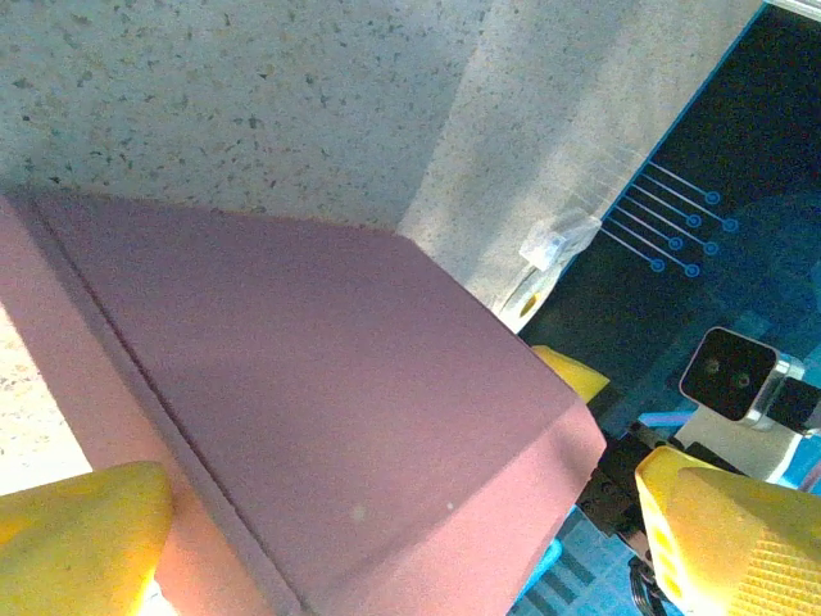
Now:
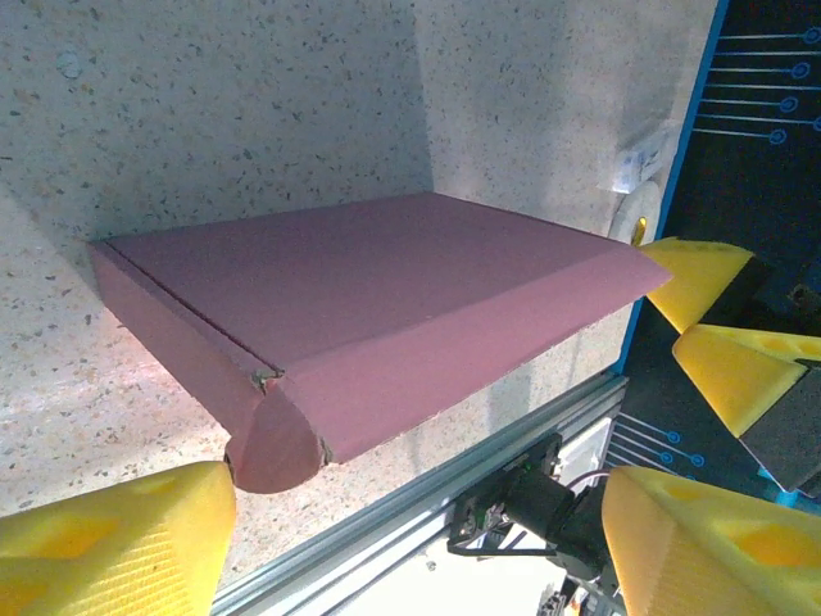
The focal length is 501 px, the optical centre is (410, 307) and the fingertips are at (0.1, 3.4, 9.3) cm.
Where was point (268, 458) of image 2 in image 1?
out of view
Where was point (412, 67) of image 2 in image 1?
[448, 96]
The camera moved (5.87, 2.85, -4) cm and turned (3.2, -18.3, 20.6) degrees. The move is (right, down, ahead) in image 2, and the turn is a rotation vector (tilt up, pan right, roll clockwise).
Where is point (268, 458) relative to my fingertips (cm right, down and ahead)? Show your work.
Match in image 1: out of view, so can't triangulate
Depth by eye ≈ 11.9 cm
Right of the camera = (x - centre x) * depth / focal length = (268 - 410) * 11.9 / 501 = -3.4 cm
Down from the camera = (y - centre y) * depth / focal length = (458 - 307) * 11.9 / 501 = 3.6 cm
Offset = (right, down, depth) - fingertips = (-3.4, 3.6, 11.9) - (0.1, 3.4, 9.3) = (-3.5, 0.2, 2.6) cm
Between the fingers? no
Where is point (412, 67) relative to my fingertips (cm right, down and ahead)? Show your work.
Match in image 1: (448, 96)
Lens distortion: small
Without the rotation = (448, 96) rotated by (-3.2, 18.3, -20.6) degrees = (535, 89)
Shift in x = 535 - 412 = 123 px
Pixels from centre = 535 - 410 = 125 px
Depth = (focal length * move right - pixels from centre * move ahead) / shift = (501 * 5.87 - 125 * (-4)) / 123 = (2940.87 - (-500)) / 123 = 3440.87 / 123 = 28.0 cm
Right of the camera = (x - centre x) * depth / focal length = (412 - 410) * 28.0 / 501 = 0.1 cm
Down from the camera = (y - centre y) * depth / focal length = (67 - 307) * 28.0 / 501 = -13.4 cm
Offset = (right, down, depth) - fingertips = (0.1, -13.4, 28.0) - (0.1, 3.4, 9.3) = (0.0, -16.8, 18.7) cm
Between the fingers? no
